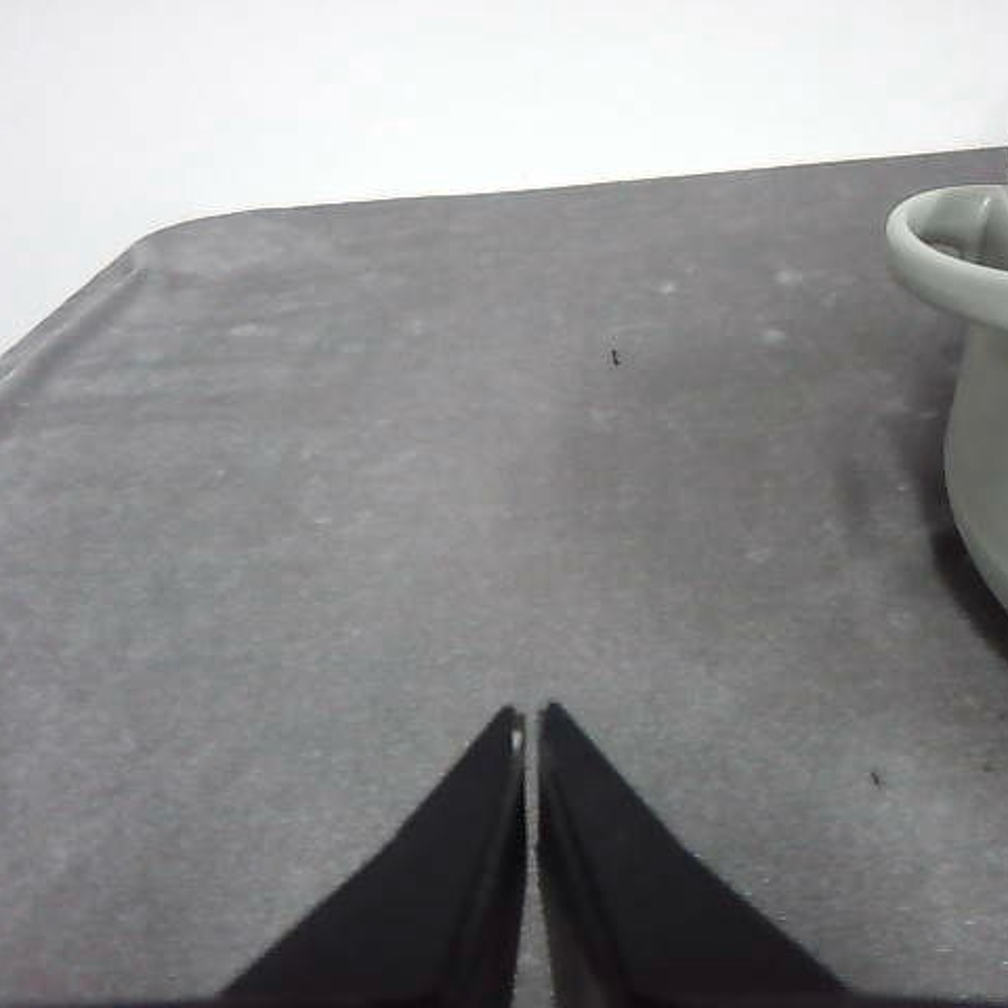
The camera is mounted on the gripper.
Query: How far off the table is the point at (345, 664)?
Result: 0 millimetres
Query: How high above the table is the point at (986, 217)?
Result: 120 millimetres
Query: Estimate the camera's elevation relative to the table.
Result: 211 millimetres
